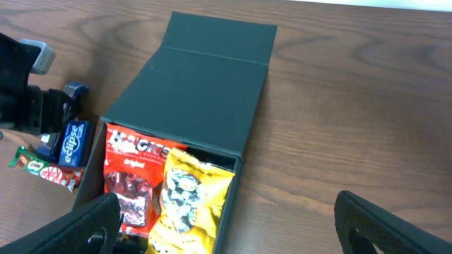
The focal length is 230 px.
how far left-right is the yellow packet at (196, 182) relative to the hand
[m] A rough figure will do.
0.03 meters left, approximately.
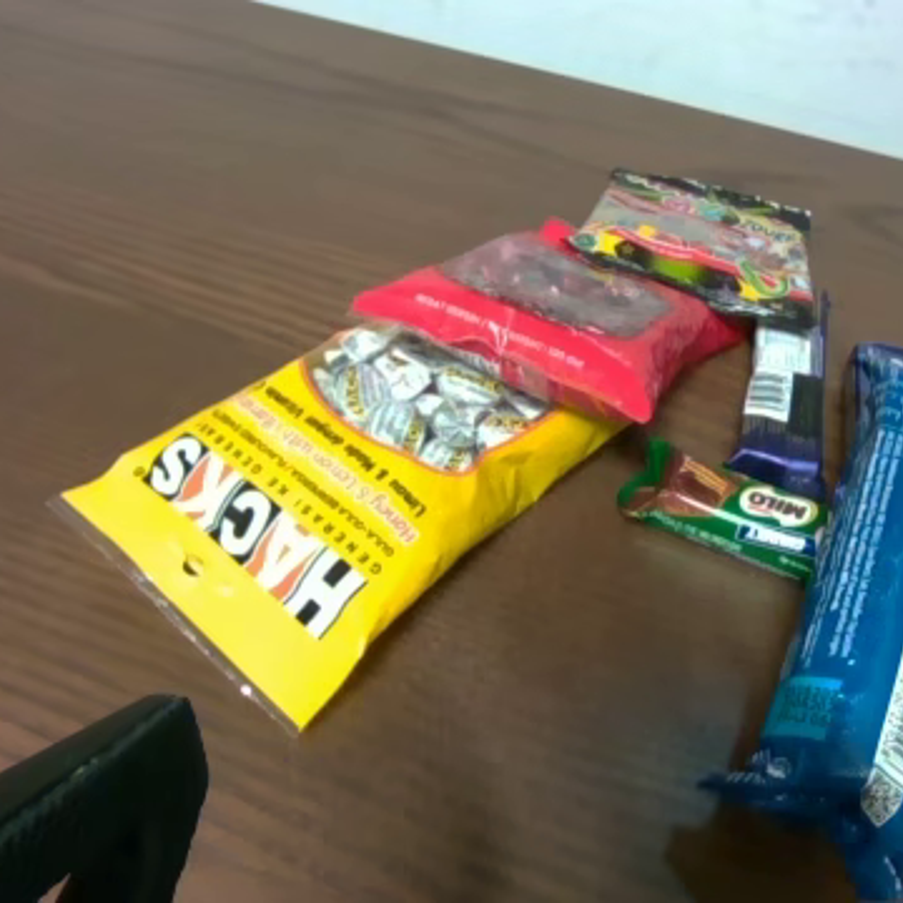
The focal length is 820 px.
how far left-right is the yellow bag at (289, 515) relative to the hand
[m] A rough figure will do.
0.09 meters left, approximately.
